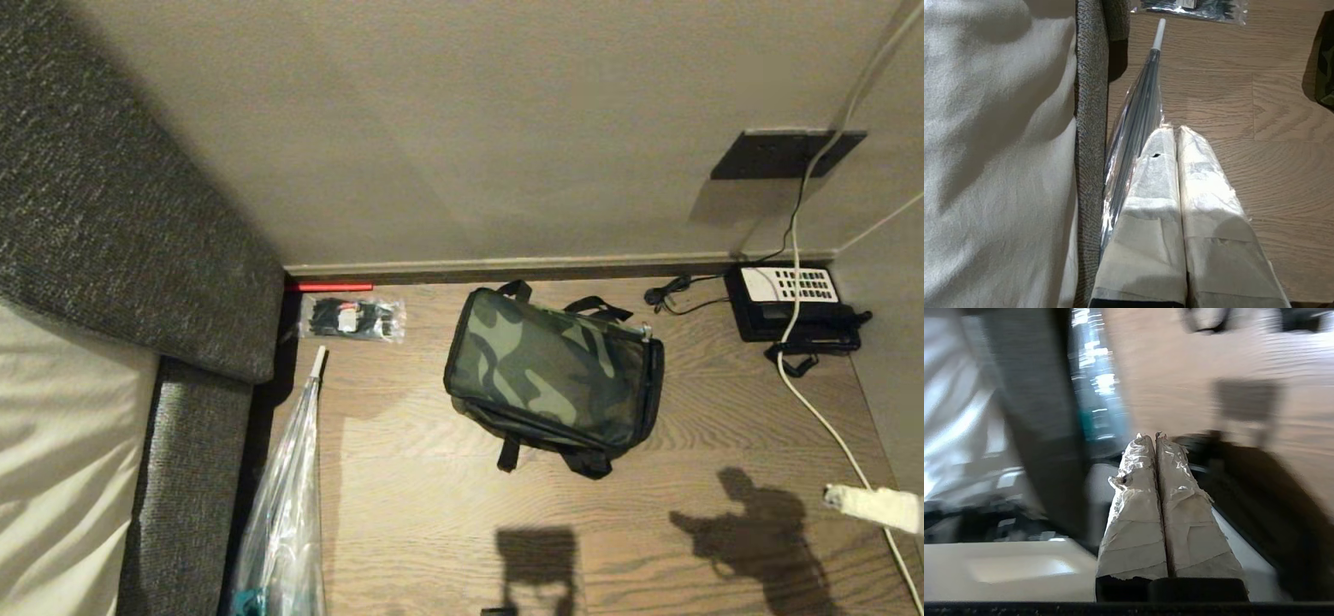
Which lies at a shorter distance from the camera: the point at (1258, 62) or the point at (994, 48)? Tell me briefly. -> The point at (994, 48) is nearer.
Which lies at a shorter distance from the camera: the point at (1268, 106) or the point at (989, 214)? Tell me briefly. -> The point at (989, 214) is nearer.
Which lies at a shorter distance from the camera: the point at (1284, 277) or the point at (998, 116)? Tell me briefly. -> The point at (998, 116) is nearer.
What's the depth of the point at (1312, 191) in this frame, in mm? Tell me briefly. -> The camera is 657 millimeters from the point at (1312, 191).
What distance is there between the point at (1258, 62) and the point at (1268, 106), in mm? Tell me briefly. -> Estimated: 91 millimeters.
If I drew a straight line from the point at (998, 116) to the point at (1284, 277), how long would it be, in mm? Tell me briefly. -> That's roughly 589 millimeters.
